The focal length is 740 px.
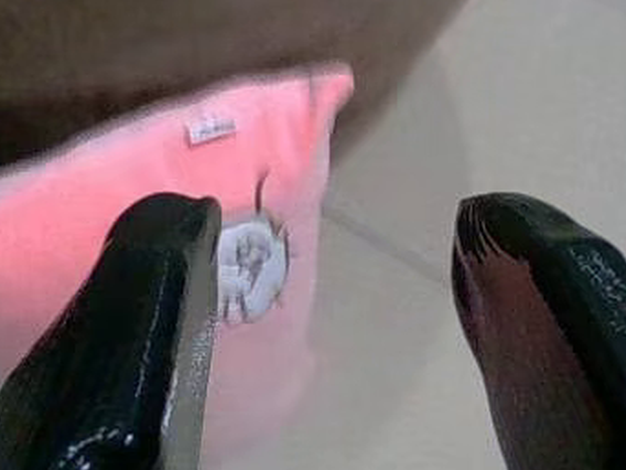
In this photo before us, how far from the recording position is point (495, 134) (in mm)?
899

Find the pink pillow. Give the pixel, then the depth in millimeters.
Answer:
(61, 245), 371 millimeters

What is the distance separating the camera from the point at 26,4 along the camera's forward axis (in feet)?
1.272

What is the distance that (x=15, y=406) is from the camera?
0.065 metres

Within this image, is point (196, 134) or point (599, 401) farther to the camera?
point (196, 134)

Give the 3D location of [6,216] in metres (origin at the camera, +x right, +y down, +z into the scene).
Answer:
(-0.151, -0.009, 0.361)

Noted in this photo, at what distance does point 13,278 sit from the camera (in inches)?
14.51

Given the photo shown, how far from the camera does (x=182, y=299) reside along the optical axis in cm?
7.2

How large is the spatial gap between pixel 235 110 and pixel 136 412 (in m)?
0.356

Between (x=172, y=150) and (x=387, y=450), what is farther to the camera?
(x=387, y=450)

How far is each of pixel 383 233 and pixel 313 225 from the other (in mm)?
354

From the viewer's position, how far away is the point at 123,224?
0.278ft

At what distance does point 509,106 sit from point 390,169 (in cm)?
19.2

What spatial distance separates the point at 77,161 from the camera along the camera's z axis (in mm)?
380

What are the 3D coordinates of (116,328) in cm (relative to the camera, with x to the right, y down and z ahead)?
(-1.8, 0.8, 6.7)

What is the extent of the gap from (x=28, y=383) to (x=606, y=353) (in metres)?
0.050

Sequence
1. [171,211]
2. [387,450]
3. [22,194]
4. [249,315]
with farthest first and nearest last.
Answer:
[387,450] > [249,315] > [22,194] > [171,211]

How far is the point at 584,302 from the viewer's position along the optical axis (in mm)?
71
